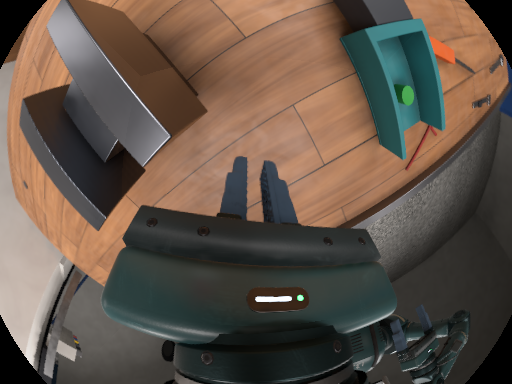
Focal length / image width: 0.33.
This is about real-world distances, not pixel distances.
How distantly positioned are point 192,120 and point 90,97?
86 millimetres

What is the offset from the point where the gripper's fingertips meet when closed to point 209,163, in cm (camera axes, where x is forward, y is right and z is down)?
(12.2, -7.5, -2.6)

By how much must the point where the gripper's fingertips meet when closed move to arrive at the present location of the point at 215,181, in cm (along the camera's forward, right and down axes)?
(14.2, -6.9, 0.3)

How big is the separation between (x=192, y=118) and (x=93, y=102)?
8.3 cm

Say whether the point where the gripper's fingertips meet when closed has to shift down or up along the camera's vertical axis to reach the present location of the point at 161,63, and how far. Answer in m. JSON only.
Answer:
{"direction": "up", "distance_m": 0.106}

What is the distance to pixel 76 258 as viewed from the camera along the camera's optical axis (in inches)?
20.87

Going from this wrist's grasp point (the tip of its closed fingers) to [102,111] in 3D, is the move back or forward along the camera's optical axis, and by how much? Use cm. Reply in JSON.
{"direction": "back", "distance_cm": 7.9}

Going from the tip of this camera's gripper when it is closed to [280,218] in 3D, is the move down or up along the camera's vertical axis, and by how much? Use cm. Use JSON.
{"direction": "down", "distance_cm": 3.5}

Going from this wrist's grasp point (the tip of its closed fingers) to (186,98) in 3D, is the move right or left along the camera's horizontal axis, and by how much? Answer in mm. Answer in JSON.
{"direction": "left", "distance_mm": 63}

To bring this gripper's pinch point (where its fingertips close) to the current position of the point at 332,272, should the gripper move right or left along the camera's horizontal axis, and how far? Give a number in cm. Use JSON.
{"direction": "right", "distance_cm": 3.0}

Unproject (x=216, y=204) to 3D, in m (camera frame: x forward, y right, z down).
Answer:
(0.323, -0.076, 0.024)

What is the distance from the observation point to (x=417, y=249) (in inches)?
94.53

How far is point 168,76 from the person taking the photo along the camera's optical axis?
0.119 metres

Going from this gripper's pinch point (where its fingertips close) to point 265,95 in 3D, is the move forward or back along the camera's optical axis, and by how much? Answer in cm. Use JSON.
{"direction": "forward", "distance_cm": 6.3}

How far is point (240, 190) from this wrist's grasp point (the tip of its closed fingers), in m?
0.052

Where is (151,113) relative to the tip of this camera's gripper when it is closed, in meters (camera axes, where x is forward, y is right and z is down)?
(-0.071, -0.059, -0.025)

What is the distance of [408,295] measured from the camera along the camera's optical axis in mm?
2787

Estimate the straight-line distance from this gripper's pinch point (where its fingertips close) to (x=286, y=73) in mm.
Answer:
157

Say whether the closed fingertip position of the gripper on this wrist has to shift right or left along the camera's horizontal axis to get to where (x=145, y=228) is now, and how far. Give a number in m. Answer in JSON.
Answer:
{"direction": "left", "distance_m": 0.039}

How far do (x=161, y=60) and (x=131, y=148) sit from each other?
0.112 m
